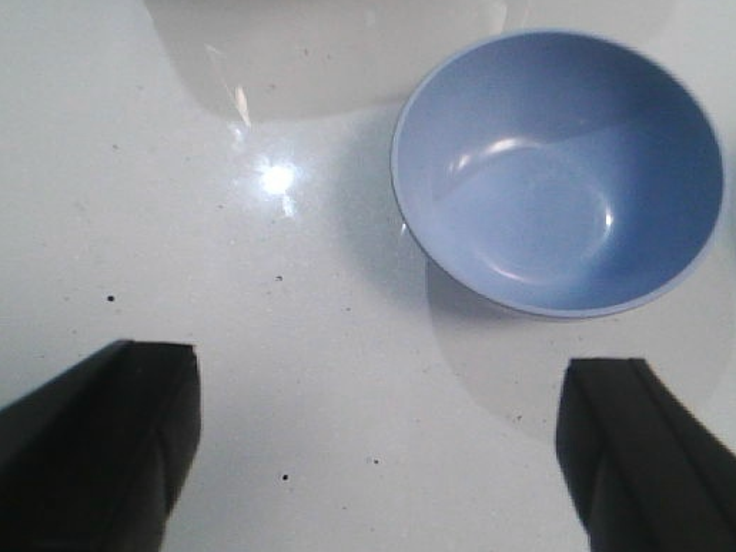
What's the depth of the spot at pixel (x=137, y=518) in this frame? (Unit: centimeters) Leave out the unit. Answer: 8.3
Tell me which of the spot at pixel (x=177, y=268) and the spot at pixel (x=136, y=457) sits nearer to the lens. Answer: spot at pixel (x=136, y=457)
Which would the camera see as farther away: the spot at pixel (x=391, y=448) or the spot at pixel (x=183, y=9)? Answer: spot at pixel (x=183, y=9)
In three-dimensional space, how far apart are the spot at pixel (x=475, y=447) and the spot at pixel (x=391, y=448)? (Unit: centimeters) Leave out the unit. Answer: 3.5
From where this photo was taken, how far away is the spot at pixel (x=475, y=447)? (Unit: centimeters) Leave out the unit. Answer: 29.2
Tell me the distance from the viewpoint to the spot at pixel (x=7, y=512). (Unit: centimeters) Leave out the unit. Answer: 7.4
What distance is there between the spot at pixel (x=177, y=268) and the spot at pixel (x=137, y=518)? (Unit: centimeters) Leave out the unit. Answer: 25.5
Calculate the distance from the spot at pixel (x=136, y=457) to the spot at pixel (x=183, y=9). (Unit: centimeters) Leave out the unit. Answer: 35.2
